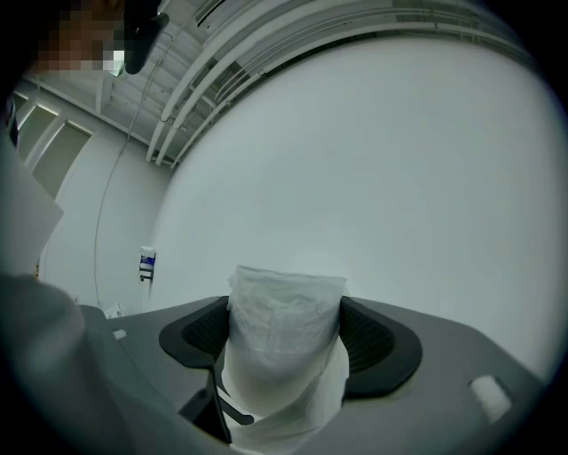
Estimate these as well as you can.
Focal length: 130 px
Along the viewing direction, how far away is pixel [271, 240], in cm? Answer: Roughly 20.8 centimetres.
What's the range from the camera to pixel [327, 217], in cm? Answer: Roughly 16.6 centimetres.
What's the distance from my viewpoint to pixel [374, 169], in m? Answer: Roughly 0.146 metres.
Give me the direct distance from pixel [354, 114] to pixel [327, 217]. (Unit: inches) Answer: Roughly 8.3 inches.
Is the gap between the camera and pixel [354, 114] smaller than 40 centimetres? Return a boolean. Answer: True
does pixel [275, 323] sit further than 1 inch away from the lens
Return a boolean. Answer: True
